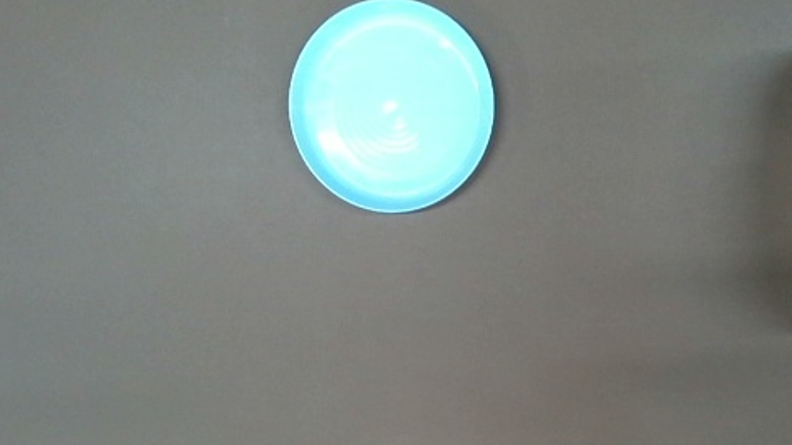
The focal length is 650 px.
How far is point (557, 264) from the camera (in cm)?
61.1
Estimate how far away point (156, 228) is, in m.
0.621
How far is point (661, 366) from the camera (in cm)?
62.4
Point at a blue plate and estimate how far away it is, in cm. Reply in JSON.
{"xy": [392, 90], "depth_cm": 58.1}
